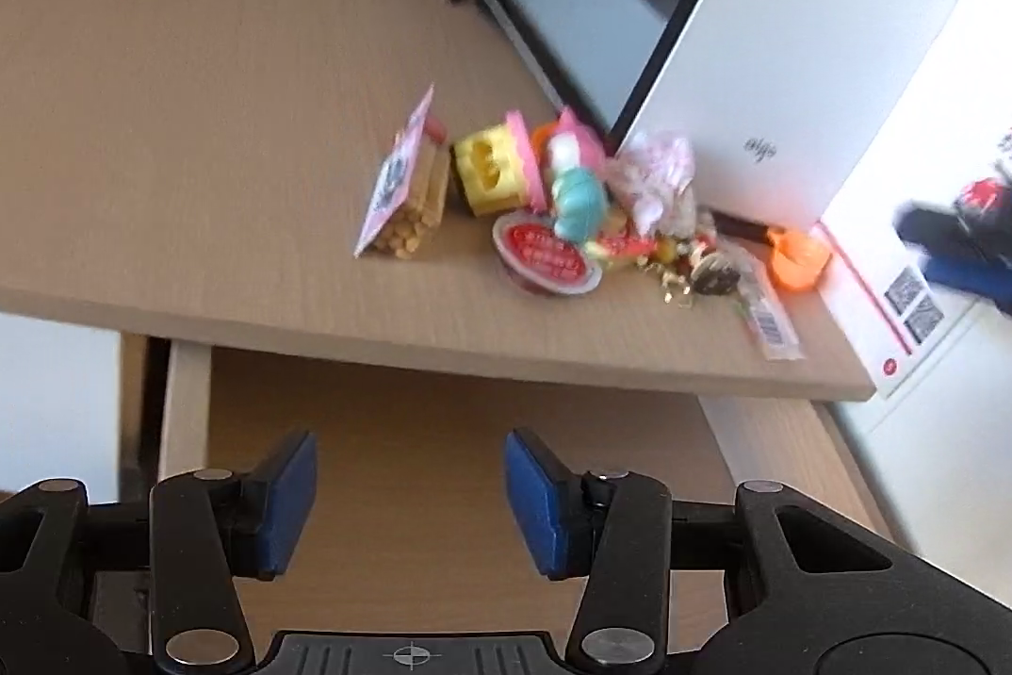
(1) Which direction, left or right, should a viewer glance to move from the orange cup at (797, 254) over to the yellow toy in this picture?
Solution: Left
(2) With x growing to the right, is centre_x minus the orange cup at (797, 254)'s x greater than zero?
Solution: No
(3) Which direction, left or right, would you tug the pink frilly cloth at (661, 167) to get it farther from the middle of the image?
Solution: Right
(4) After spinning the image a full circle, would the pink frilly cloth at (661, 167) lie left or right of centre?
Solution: Right
